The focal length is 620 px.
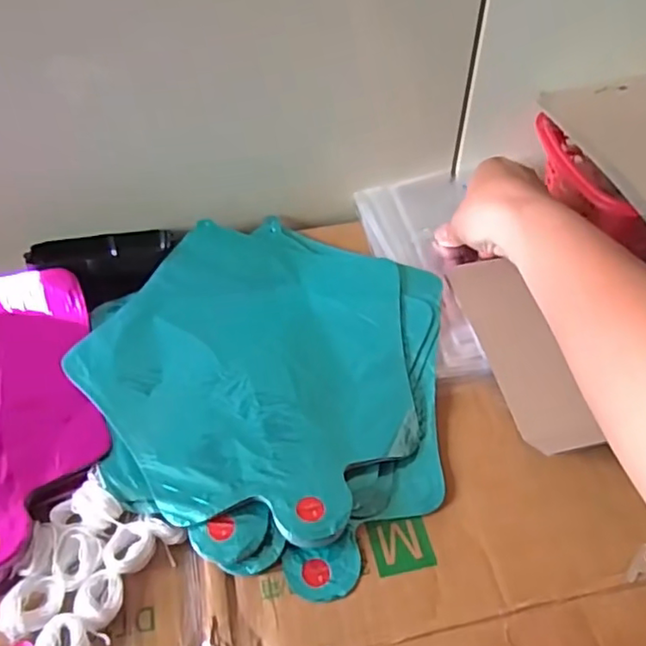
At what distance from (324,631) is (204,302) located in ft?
0.803

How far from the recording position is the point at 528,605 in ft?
1.079

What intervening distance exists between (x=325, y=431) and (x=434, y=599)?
112 millimetres

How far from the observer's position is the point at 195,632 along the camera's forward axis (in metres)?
0.324

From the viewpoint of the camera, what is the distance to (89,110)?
2.075 ft

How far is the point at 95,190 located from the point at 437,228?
33.0cm

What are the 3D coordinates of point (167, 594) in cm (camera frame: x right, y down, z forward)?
(-8.5, 14.9, 33.6)

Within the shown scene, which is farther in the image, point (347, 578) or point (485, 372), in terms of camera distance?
point (485, 372)

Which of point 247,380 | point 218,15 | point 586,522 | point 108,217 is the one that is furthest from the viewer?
point 218,15

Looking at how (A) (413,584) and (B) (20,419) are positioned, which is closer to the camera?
(A) (413,584)

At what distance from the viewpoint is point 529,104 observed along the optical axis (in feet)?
1.659

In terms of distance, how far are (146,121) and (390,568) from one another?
526mm

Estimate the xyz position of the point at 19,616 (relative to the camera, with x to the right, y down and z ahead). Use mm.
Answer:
(-158, 153, 317)

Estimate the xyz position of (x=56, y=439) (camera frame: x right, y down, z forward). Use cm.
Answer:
(-16.7, 7.3, 38.4)

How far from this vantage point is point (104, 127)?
63.5 cm

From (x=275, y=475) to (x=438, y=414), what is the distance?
0.116 meters

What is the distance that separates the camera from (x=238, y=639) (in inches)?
12.53

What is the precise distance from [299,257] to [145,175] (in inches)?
9.31

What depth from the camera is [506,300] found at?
1.508ft

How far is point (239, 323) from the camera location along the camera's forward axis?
1.486 ft

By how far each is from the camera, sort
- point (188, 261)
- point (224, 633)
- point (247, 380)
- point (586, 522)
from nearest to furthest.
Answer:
1. point (224, 633)
2. point (586, 522)
3. point (247, 380)
4. point (188, 261)

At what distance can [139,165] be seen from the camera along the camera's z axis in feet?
2.091
